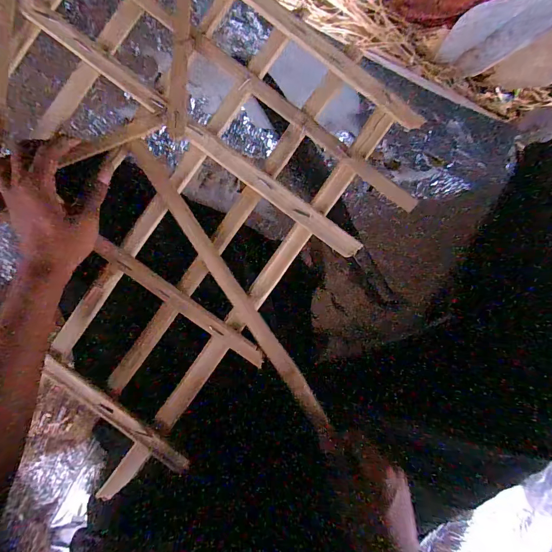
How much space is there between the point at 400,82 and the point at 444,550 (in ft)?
2.29

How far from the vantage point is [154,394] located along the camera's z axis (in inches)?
14.33

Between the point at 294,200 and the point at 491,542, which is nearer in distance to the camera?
the point at 294,200

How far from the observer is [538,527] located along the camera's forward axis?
20.62 inches

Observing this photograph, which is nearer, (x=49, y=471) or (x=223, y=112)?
(x=223, y=112)

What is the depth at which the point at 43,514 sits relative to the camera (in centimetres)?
47.4

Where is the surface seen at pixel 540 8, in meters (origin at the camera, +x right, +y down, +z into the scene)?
(0.569, -0.575, 0.736)

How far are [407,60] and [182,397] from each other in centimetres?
104.7

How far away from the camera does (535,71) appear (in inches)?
36.18

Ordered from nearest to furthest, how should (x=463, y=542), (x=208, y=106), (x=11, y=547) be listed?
(x=208, y=106), (x=11, y=547), (x=463, y=542)

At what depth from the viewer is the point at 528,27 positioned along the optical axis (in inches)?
30.62

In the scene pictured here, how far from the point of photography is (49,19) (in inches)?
13.43

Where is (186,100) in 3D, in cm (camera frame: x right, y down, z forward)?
(-8.9, -17.5, 34.0)

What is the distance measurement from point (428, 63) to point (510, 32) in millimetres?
190

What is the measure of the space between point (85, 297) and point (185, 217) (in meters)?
0.14

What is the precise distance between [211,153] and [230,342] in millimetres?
197

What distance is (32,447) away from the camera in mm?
487

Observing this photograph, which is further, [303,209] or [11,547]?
[11,547]

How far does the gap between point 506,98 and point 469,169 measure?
789 millimetres

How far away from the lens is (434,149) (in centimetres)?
49.6

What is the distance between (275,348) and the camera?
1.166 ft

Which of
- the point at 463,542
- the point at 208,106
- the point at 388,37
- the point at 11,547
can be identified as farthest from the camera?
the point at 388,37

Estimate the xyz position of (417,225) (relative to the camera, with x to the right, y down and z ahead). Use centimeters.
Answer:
(20.9, -7.5, 50.7)
